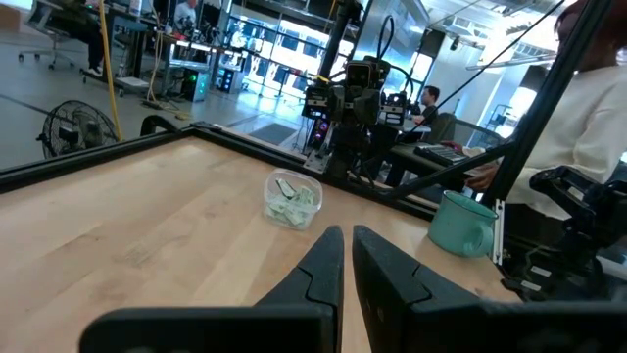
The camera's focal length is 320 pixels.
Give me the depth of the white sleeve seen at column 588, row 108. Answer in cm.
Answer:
81.3cm
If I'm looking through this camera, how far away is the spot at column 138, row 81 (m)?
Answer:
4.244m
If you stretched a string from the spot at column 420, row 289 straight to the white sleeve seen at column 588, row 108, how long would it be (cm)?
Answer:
103.7cm
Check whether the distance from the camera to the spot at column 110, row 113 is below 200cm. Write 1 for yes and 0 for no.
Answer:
0
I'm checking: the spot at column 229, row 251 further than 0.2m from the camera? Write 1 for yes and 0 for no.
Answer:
1
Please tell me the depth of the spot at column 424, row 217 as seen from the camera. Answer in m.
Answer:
0.752m
